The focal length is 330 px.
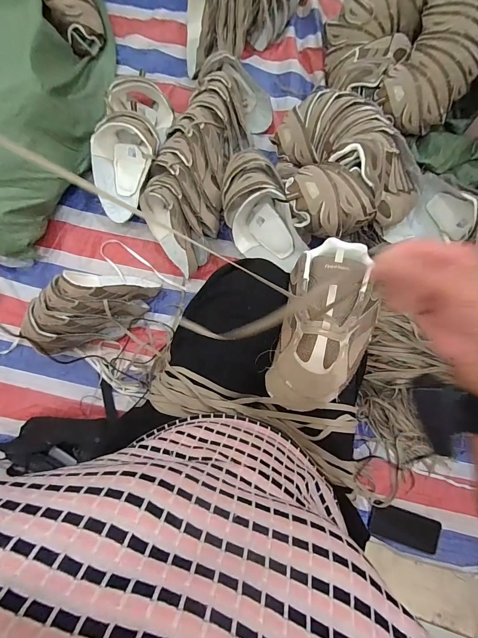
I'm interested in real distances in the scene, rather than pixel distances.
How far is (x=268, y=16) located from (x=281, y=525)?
46.01 inches

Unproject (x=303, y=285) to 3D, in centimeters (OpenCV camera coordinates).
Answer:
(9.0, -4.7, 45.5)

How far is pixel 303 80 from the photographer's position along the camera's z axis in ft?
3.033

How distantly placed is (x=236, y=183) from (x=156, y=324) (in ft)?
1.333

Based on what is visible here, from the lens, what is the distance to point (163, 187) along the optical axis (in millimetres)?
781

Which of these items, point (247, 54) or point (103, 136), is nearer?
point (103, 136)

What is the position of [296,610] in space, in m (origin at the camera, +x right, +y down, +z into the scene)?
(0.032, 0.164, 0.184)

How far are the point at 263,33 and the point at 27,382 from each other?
3.787ft

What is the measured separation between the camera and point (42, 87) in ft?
2.334

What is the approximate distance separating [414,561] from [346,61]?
4.029ft

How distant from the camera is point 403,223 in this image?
85.7 centimetres

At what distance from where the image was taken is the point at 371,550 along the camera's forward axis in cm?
76.4

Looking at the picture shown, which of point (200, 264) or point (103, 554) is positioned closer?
point (103, 554)

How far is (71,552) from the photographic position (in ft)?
0.581

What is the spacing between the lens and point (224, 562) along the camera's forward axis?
7.69 inches

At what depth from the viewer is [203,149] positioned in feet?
2.579

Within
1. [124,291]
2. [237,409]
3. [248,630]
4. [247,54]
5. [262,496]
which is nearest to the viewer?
[248,630]

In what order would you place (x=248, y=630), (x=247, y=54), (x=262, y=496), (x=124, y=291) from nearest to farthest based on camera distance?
(x=248, y=630)
(x=262, y=496)
(x=124, y=291)
(x=247, y=54)

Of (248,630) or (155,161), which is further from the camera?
(155,161)

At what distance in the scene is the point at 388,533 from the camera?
3.674ft

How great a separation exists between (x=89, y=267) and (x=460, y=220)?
3.149 feet

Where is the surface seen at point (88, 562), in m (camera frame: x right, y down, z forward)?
(-0.081, 0.131, 0.175)

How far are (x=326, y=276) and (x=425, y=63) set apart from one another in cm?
67.4
